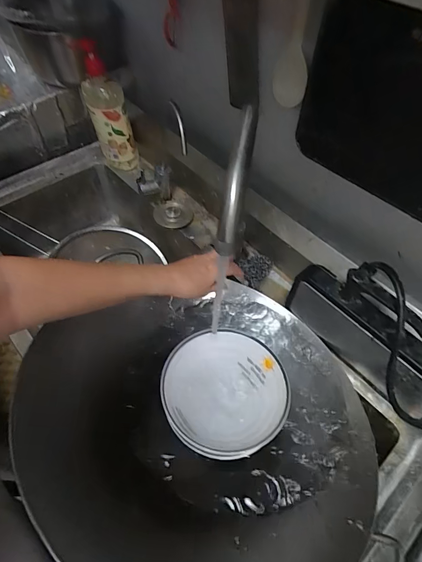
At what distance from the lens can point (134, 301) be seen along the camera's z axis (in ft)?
2.019

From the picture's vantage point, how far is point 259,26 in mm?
686

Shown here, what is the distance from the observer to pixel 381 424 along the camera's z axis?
1.824 ft

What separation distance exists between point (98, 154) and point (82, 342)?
65.2cm

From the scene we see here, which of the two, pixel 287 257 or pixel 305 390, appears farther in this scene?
pixel 287 257

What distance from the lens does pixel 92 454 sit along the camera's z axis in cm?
48.4

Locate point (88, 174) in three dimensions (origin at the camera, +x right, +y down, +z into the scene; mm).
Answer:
(-336, -292, 953)

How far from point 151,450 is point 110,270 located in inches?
10.82

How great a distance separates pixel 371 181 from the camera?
0.539 metres

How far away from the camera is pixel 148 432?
1.731ft

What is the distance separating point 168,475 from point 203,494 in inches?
2.15

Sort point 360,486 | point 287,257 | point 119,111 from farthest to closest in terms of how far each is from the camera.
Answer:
point 119,111, point 287,257, point 360,486

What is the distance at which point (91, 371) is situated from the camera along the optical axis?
1.805ft

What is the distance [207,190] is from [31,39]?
54.5 centimetres

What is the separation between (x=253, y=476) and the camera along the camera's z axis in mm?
502

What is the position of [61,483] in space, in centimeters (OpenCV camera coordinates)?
(-18.5, 25.1, 43.3)

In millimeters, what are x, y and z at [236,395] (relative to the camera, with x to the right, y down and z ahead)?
(39, 179, 542)

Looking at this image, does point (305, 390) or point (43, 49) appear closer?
point (305, 390)

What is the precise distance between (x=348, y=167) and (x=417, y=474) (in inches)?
18.45

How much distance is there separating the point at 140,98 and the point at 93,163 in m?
0.334

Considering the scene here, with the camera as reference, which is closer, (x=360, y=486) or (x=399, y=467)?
(x=360, y=486)

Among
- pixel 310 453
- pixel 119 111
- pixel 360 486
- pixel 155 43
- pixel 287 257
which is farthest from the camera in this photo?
pixel 155 43

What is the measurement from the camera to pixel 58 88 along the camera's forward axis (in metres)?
0.913
